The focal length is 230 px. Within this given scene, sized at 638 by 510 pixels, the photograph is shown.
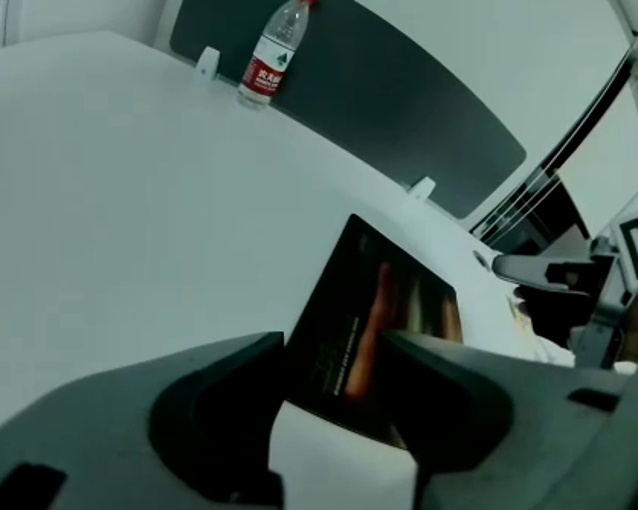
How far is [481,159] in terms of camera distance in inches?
15.88

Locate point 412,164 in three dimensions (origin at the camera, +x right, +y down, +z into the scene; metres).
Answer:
(0.205, -0.194, 0.445)

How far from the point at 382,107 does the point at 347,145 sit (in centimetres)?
10.9

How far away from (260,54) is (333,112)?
179 mm

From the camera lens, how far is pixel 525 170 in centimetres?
57.2

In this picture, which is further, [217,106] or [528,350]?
[528,350]

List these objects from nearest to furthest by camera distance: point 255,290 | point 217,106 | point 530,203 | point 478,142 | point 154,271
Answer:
point 154,271 < point 255,290 < point 217,106 < point 478,142 < point 530,203

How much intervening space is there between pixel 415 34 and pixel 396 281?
22.91 inches

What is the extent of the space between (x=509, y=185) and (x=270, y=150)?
803 millimetres

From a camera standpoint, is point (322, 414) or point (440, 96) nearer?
point (322, 414)

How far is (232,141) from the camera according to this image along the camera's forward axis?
0.897 ft

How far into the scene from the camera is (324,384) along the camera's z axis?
15.6 centimetres

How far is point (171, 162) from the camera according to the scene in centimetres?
20.2

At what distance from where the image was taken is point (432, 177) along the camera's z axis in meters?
0.46

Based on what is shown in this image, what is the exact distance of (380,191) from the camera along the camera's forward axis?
0.41 m

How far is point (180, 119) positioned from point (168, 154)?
8.4 cm

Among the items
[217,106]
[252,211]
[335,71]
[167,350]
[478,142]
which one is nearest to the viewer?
[167,350]

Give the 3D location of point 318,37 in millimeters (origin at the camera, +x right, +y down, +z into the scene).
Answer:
(-6, -377, 291)

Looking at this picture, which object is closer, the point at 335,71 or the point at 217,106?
the point at 217,106

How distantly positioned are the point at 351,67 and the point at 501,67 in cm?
45.9

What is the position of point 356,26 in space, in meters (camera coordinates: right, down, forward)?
(0.060, -0.384, 0.269)

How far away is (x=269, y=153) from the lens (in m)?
0.30

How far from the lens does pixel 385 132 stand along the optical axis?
406 millimetres
